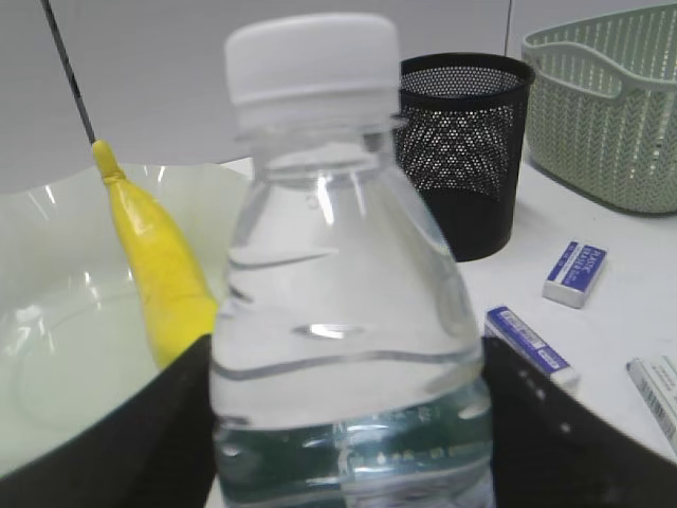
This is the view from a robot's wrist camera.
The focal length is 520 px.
### up or down in the picture so the gripper points at the basket at (603, 119)
Answer in a sentence.
In the wrist camera image, pointing straight at the basket at (603, 119) requires the gripper to move up.

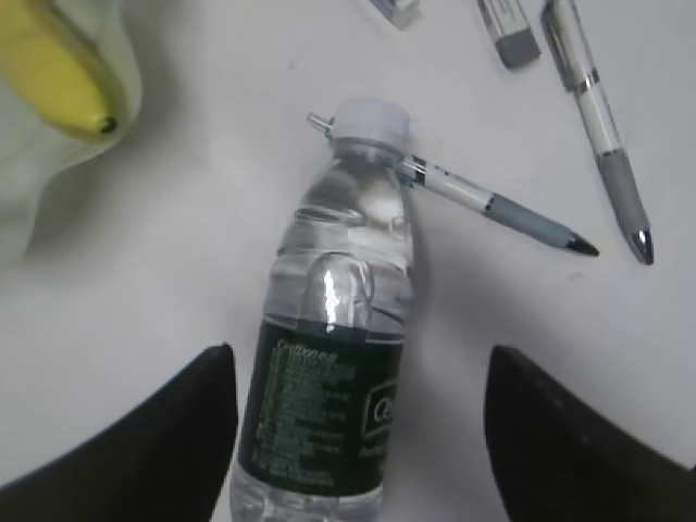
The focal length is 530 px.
### up or down in the picture so the gripper points at the bottle at (320, 405)
Answer in a sentence.
In the wrist camera image, pointing straight at the bottle at (320, 405) requires the gripper to move down.

